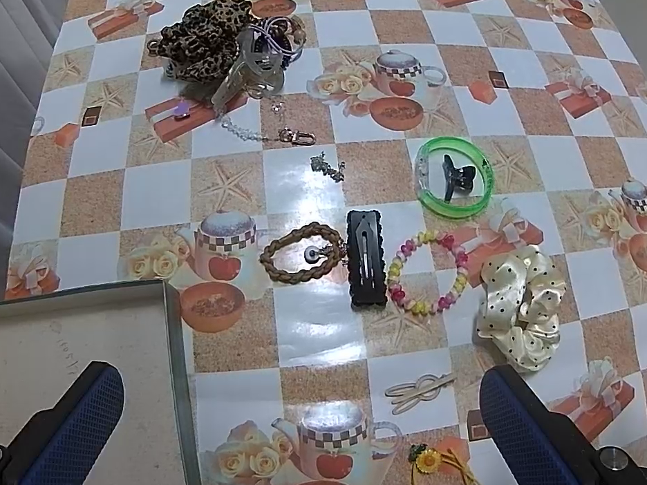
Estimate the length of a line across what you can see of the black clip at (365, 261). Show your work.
Real size ≈ 7.8 cm
Edge pixels: (362, 211), (369, 305)
Size in pixels = √((369 - 362)² + (305 - 211)²) = 94 px
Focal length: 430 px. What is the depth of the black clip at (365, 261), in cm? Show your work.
Depth = focal length × real size / size in pixels = 430 × 7.8 / 94 = 35.7 cm
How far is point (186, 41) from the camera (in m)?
0.371
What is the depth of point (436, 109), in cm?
39.4
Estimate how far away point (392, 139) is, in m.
0.382
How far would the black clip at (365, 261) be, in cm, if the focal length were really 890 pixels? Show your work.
Depth = focal length × real size / size in pixels = 890 × 7.8 / 94 = 73.9 cm
